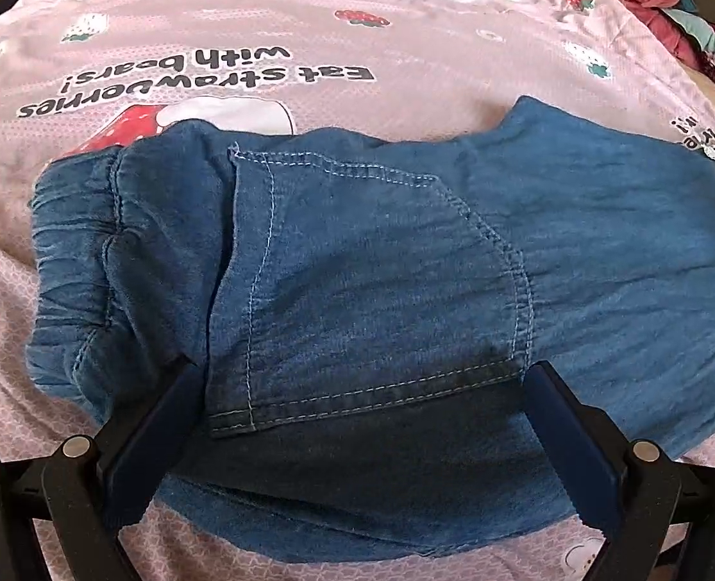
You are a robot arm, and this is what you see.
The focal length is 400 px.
In the comparison between point column 251, row 227 and point column 260, row 396, the closer to the camera is point column 260, row 396.
In the comparison between point column 24, row 258 and point column 479, row 171, the closer to the camera is point column 24, row 258.
In the comparison between point column 567, row 197 and point column 345, row 250, the closer to the camera is point column 345, row 250.
Point column 243, row 508 sits 92 mm from the camera.
distance from point column 24, row 258 to point column 345, row 250 is roughly 140 mm
